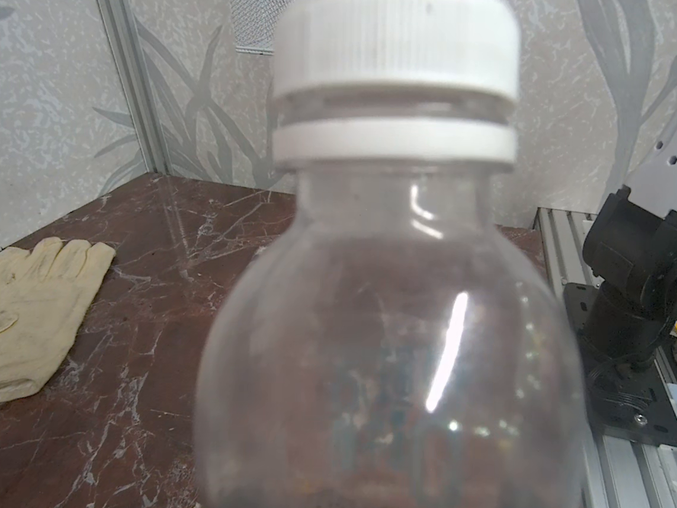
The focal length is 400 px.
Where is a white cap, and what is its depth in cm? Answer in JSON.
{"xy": [374, 29], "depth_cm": 4.8}
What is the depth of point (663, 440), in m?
0.333
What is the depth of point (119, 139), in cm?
72.3
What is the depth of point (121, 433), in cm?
32.7
